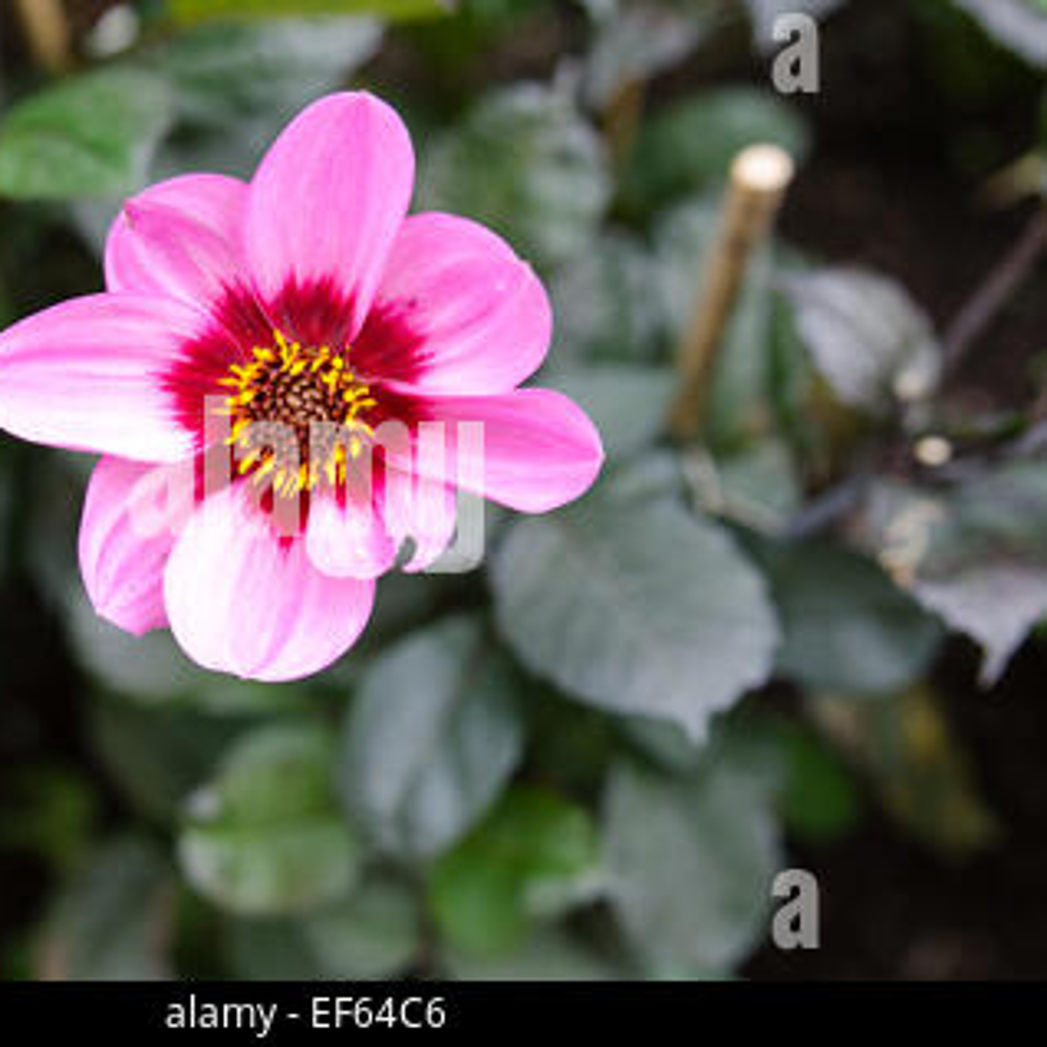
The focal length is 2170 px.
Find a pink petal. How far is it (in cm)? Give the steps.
Location: (330, 199)
Edges: (271, 301), (370, 97)
Span in the image = sqrt((370 - 271)^2 + (301 - 97)^2) = 227 px
Actual span ≈ 3.0 cm
Depth = focal length * actual span / span in the image = 2170 * 3.0 / 227 = 28.7 cm
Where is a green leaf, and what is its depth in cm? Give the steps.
Location: (633, 607)
Edges: (495, 558), (772, 656)
Span in the image = sqrt((772 - 495)^2 + (656 - 558)^2) = 294 px
Actual span ≈ 5.2 cm
Depth = focal length * actual span / span in the image = 2170 * 5.2 / 294 = 38.4 cm
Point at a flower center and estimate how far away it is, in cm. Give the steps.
Location: (297, 416)
Edges: (281, 334), (307, 488)
Span in the image = sqrt((307 - 281)^2 + (488 - 334)^2) = 156 px
Actual span ≈ 2.3 cm
Depth = focal length * actual span / span in the image = 2170 * 2.3 / 156 = 32.0 cm
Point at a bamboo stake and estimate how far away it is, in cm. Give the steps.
Location: (729, 274)
Edges: (676, 432), (768, 146)
Span in the image = sqrt((768 - 676)^2 + (432 - 146)^2) = 300 px
Actual span ≈ 5.7 cm
Depth = focal length * actual span / span in the image = 2170 * 5.7 / 300 = 41.2 cm
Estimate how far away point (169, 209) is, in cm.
29.0
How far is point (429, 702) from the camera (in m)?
0.403
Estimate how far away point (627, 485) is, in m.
0.403
